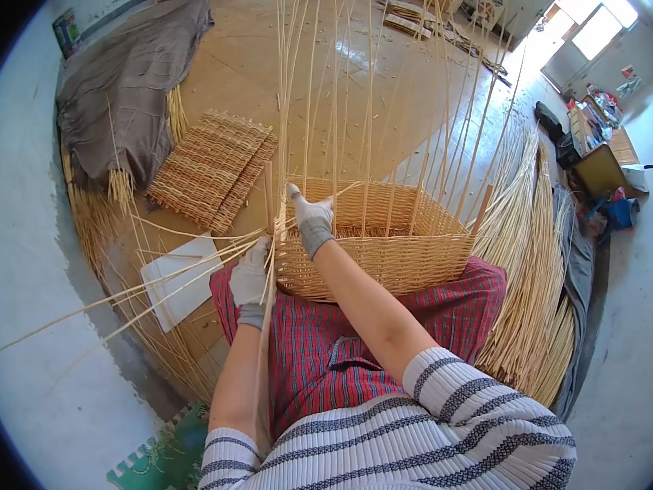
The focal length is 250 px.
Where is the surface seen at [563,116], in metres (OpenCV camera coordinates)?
(2.790, -1.566, 1.663)

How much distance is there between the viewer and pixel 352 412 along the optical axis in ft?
0.90

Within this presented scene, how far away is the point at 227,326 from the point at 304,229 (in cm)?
28.4

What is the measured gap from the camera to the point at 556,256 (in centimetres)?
98.7

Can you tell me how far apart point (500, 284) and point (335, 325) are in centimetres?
42.9

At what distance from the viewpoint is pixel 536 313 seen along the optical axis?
83.6 centimetres

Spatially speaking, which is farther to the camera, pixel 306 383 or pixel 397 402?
pixel 306 383

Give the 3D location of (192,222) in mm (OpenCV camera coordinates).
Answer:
(-512, -83, 860)

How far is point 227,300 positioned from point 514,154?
178.7cm

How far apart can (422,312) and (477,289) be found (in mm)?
149

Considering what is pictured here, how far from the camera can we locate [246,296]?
452 millimetres

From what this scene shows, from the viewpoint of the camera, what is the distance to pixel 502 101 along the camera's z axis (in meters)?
1.40

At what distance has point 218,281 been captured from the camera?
0.56m

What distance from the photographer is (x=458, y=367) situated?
0.805ft

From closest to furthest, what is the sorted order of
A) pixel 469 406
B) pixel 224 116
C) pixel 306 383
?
1. pixel 469 406
2. pixel 306 383
3. pixel 224 116

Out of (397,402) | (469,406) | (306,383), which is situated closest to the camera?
(469,406)

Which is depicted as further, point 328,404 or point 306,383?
point 306,383

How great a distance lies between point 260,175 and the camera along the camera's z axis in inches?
37.96

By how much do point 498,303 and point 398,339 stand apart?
0.36 meters

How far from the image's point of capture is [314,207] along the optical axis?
1.605 feet

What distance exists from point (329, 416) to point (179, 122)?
1.29 metres

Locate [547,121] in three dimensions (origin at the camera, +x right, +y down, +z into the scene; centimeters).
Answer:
(204.5, -118.1, 144.4)

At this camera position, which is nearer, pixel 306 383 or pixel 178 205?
pixel 306 383
